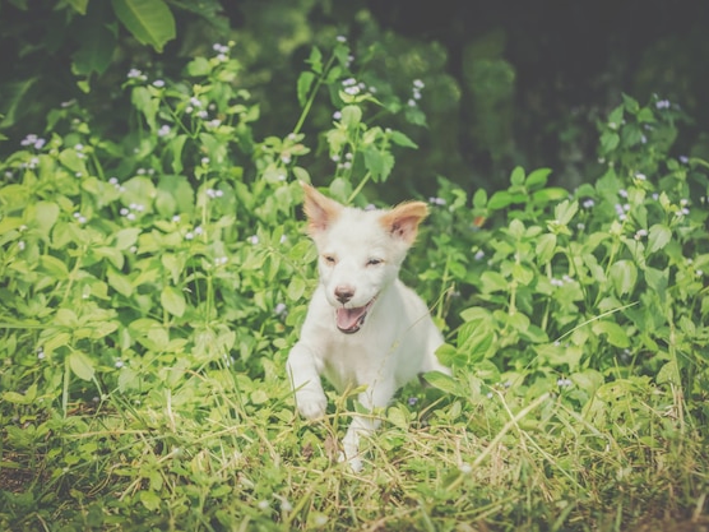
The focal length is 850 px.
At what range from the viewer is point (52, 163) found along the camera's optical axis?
4.87 meters

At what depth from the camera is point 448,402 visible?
14.0ft

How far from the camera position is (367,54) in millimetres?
5101

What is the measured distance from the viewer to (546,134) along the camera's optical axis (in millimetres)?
7193

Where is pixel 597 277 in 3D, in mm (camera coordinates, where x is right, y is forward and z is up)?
(1262, 4408, -60)

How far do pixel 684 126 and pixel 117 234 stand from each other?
4.41 m

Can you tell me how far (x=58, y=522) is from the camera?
316 centimetres

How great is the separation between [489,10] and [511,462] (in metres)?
4.18

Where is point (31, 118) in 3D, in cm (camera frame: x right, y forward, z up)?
(-215, 565, 98)

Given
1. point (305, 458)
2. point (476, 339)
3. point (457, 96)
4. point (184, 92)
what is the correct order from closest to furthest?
point (305, 458) → point (476, 339) → point (184, 92) → point (457, 96)

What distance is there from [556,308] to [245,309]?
1704 mm

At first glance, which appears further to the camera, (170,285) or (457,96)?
(457,96)

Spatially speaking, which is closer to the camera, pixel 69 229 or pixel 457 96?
pixel 69 229

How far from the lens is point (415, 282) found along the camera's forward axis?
5.34 m

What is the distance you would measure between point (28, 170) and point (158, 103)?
0.83 metres

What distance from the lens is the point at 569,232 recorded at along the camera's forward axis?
4.49 meters

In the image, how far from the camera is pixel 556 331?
473 cm

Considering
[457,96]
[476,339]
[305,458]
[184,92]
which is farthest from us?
[457,96]

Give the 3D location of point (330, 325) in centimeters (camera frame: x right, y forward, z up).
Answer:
(-11, 390, -28)

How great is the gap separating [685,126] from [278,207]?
3605mm

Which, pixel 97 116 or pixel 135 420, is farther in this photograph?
pixel 97 116

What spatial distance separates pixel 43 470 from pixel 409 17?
4.71 m

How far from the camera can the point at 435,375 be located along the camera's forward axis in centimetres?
375
